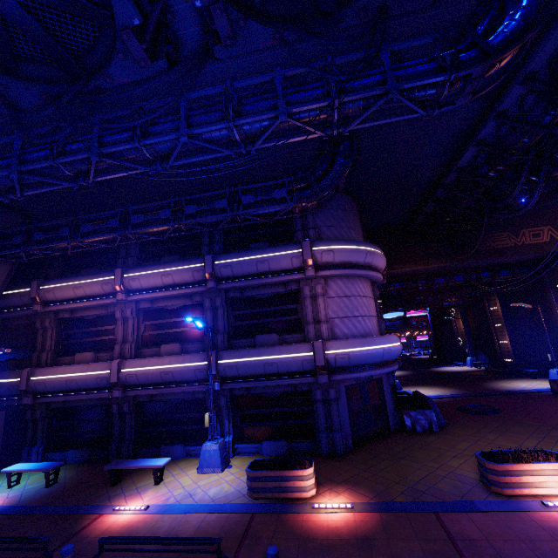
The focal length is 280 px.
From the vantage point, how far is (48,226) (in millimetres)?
13125

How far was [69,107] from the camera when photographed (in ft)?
29.2

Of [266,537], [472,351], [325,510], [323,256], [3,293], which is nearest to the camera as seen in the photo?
[266,537]

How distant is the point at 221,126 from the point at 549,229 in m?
24.1

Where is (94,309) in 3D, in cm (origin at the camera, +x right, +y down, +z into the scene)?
(-1032, 168, 1561)

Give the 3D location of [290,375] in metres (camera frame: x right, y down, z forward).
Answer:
(0.52, 4.29, 12.42)

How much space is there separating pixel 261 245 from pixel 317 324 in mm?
4955

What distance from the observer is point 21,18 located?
18.7 ft

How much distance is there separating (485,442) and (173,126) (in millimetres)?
16152

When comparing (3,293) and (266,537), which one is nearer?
(266,537)

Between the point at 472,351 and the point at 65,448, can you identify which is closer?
the point at 65,448

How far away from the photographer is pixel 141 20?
19.0 ft

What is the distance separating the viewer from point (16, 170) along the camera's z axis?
25.1ft

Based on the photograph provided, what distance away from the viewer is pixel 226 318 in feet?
45.9

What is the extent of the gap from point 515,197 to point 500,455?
11.6m

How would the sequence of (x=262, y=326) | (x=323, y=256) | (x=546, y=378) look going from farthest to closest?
(x=546, y=378)
(x=262, y=326)
(x=323, y=256)

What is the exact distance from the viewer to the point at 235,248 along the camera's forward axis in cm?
1509

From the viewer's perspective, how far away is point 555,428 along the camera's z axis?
12.3 metres

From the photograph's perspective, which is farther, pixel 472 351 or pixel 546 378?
pixel 472 351

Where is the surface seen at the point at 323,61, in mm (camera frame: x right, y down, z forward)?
(1069, -5181, 6645)

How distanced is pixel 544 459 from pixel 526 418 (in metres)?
7.80

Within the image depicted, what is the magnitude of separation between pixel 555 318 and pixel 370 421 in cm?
1823

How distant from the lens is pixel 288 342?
525 inches
